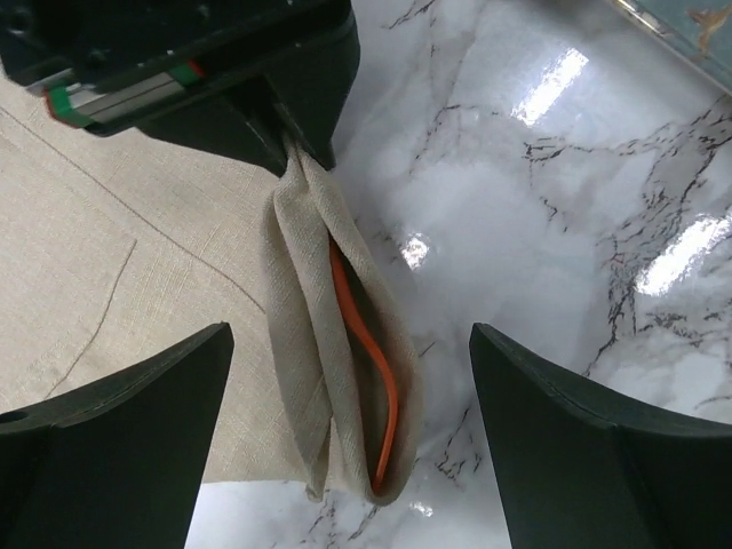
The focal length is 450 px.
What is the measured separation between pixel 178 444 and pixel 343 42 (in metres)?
0.100

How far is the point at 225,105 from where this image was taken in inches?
3.85

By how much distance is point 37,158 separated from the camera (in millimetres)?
222

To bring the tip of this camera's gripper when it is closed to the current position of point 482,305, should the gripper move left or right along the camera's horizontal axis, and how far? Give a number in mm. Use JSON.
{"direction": "right", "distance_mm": 48}

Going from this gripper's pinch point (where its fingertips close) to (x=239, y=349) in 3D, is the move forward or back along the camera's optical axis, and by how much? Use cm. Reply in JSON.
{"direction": "forward", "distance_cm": 4.5}

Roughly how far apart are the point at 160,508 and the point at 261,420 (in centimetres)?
9.2

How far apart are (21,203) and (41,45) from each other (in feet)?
0.646

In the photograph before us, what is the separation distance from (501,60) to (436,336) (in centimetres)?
10.2

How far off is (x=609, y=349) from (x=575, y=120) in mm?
79

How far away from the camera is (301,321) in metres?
0.151

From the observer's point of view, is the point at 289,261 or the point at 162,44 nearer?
the point at 162,44

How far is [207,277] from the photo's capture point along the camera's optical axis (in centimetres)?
19.7

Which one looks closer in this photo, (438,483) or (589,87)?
(589,87)

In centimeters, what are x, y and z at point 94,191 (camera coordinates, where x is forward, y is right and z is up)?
(21.3, -13.2, 4.2)

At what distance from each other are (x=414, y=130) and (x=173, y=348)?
112 mm

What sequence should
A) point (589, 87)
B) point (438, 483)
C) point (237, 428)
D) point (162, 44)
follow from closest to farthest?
point (162, 44) → point (589, 87) → point (438, 483) → point (237, 428)

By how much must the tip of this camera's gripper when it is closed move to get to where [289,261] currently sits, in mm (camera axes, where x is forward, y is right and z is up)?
(5, -21, 25)

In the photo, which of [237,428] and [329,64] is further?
[237,428]

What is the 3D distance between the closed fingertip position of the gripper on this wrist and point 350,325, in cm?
0.5

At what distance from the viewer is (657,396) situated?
0.486ft

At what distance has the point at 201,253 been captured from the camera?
197 mm

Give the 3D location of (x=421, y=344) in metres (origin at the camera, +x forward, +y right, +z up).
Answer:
(0.171, 0.020, -0.025)

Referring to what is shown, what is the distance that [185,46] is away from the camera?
0.246ft

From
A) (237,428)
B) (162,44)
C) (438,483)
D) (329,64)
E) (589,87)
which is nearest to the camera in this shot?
(162,44)

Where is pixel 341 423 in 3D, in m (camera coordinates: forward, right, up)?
(0.148, -0.009, -0.047)

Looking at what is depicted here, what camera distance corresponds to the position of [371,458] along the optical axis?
6.25 inches

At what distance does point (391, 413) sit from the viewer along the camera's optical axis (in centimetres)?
15.1
